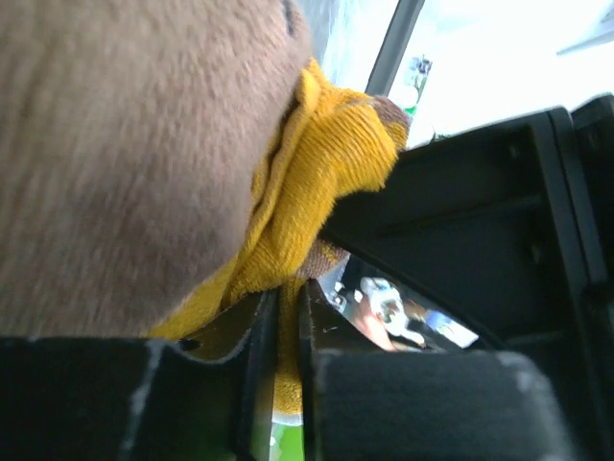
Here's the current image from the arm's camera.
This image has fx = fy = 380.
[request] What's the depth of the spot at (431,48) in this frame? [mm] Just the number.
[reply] 859
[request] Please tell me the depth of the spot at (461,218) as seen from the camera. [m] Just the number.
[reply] 0.113
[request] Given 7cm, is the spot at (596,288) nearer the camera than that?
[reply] no
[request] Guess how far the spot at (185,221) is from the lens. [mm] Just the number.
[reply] 76
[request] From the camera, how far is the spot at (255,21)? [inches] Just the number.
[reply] 2.9
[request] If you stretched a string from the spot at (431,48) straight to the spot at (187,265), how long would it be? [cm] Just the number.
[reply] 94.4
